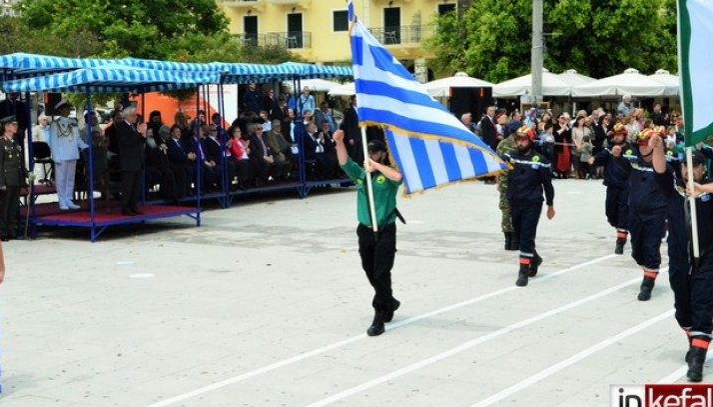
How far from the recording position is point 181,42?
4649 cm

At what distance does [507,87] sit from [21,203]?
1694 cm

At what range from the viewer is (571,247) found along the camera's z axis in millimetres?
15810

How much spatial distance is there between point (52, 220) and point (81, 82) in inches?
90.1

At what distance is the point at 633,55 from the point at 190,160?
1050 inches

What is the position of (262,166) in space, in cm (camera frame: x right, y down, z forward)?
(-191, -75, 2242)

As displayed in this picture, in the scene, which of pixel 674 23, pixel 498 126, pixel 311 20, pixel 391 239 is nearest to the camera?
pixel 391 239

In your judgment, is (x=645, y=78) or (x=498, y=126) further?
(x=645, y=78)

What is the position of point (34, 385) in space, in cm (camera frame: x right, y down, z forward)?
(-249, 141, 857)

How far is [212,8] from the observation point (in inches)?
2015

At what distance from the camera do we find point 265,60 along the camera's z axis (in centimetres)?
4725

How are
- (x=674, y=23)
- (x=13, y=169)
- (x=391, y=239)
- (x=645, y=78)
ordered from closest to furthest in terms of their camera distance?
(x=391, y=239) < (x=13, y=169) < (x=645, y=78) < (x=674, y=23)

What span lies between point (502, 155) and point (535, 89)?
56.5 ft

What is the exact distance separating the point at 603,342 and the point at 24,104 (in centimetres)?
1262

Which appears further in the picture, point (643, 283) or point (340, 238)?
point (340, 238)

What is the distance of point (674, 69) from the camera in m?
44.3

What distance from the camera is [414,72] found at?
59.5m

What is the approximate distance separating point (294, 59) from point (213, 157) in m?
31.7

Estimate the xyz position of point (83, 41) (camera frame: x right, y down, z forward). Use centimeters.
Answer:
(-911, -540, 3692)

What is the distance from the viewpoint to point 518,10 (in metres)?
41.8

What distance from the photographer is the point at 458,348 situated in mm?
9625

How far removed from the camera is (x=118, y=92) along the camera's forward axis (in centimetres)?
1963
